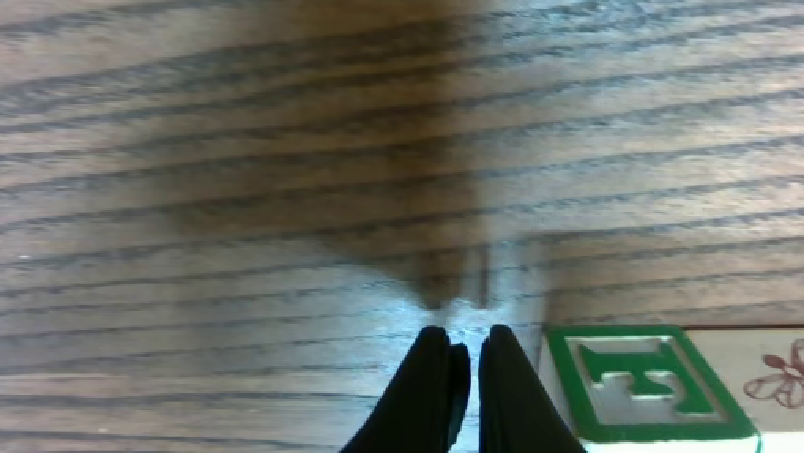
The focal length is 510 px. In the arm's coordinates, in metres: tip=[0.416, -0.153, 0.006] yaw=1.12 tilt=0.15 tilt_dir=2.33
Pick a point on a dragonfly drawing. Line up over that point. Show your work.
Dragonfly drawing: at (779, 385)
Where the gripper would land: (447, 319)
Gap right in the image ≈ 0.060 m
Gap up in the image ≈ -0.002 m
Image right, in the arm's axes = (cos(yaw), sin(yaw)) = (cos(1.12), sin(1.12)) = (0.436, 0.900)
Image up, in the arm's axes = (-sin(yaw), cos(yaw)) = (-0.900, 0.436)
Move = gap right × image right + gap up × image up = 0.060 × (0.436, 0.900) + (-0.002) × (-0.900, 0.436) = (0.028, 0.053) m
New position = tip + move = (0.416, -0.153) + (0.028, 0.053) = (0.444, -0.100) m
Length of the move = √(0.028² + 0.053²) = 0.060 m
Lined up already (within 0.02 m)? 0.060 ≥ 0.02, so no
